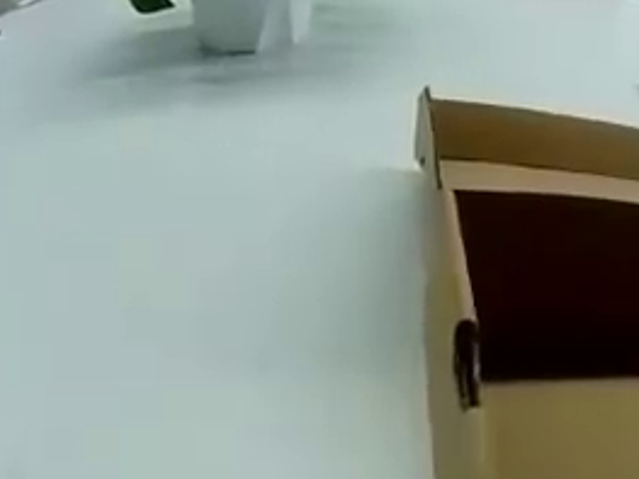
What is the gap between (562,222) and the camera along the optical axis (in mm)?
179

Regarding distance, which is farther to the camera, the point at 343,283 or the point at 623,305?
the point at 343,283

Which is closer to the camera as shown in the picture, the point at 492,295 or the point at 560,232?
the point at 560,232

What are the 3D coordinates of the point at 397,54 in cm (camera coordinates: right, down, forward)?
(7.0, -19.5, 51.4)

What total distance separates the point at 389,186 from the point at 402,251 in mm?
63

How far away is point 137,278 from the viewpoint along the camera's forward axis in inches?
11.52

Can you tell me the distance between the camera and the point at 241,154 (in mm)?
379

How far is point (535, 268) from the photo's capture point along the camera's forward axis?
0.20 metres

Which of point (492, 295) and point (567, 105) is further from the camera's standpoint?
point (567, 105)

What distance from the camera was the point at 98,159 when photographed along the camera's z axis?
0.40 meters

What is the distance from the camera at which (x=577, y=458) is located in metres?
0.18

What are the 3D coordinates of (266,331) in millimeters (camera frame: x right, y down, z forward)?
(-28, 45, 255)

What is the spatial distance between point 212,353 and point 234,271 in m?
0.06

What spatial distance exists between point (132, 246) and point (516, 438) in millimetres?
250

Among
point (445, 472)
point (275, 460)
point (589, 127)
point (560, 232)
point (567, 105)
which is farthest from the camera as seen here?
point (567, 105)

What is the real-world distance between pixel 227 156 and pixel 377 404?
23.0 centimetres

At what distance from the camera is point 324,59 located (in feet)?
1.67

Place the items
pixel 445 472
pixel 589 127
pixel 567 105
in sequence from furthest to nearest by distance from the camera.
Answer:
pixel 567 105
pixel 589 127
pixel 445 472

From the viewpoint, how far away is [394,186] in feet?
1.11

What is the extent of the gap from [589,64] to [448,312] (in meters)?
0.51

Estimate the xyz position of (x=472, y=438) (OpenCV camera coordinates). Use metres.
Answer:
(0.035, 0.047, 0.111)

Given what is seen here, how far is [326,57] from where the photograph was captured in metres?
0.51
